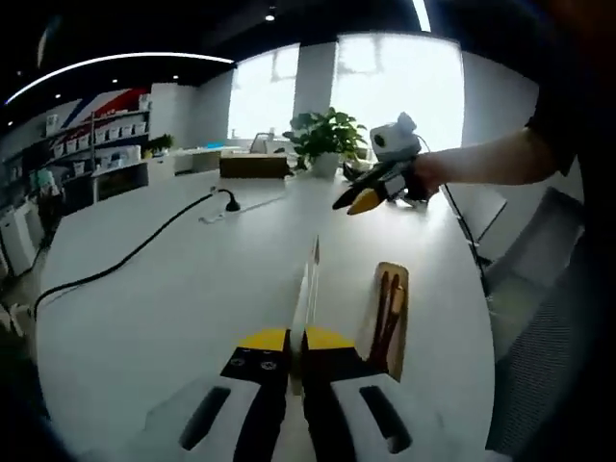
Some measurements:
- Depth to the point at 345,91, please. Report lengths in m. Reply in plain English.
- The depth is 2.3 m.
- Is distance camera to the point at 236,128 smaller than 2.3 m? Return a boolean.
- False
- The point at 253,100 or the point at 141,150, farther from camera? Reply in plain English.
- Looks like the point at 253,100.
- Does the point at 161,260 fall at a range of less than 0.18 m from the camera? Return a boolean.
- False
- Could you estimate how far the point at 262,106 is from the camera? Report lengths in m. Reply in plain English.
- It's roughly 3.2 m from the lens.
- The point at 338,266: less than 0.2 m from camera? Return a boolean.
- False
